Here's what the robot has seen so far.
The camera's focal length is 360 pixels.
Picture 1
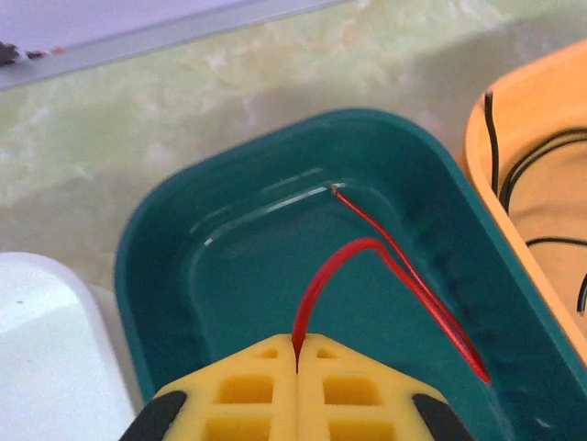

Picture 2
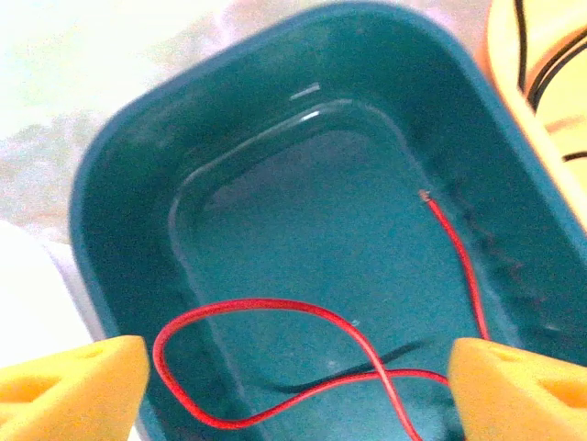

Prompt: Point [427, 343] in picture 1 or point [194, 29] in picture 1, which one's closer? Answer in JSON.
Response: {"result": "point [427, 343] in picture 1"}

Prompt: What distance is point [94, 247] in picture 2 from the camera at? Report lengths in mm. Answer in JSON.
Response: {"result_mm": 136}

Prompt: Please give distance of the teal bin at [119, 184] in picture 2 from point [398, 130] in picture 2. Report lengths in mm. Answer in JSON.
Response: {"result_mm": 136}

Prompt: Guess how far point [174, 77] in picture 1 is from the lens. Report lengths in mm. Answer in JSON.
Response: {"result_mm": 261}

